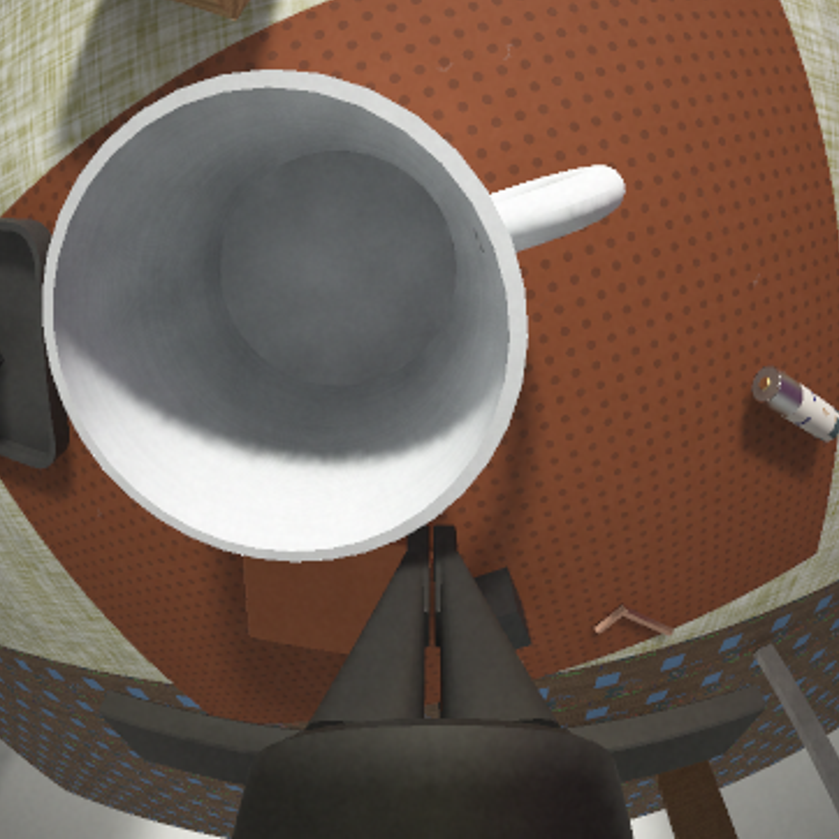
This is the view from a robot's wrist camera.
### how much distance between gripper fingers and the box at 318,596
10.6 centimetres

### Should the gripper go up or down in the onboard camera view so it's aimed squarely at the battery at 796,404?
up

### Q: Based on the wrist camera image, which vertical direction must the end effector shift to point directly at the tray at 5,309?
up

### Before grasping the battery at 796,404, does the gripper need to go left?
no

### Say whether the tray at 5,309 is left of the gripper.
yes

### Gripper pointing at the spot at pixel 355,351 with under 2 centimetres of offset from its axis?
no

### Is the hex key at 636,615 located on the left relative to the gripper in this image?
no

